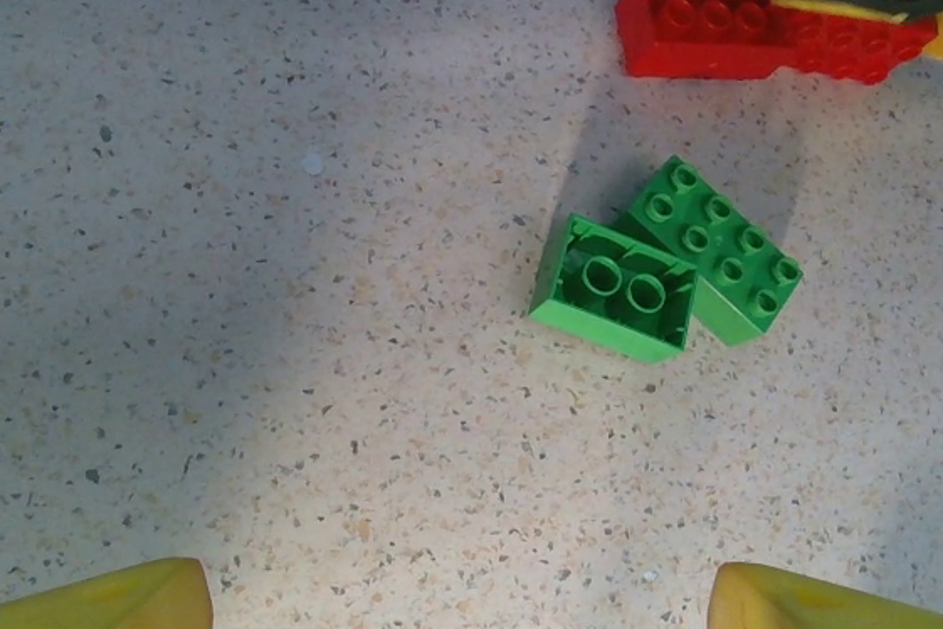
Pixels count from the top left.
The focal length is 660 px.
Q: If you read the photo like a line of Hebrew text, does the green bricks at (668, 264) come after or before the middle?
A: before
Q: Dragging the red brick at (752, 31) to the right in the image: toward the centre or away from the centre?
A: away from the centre
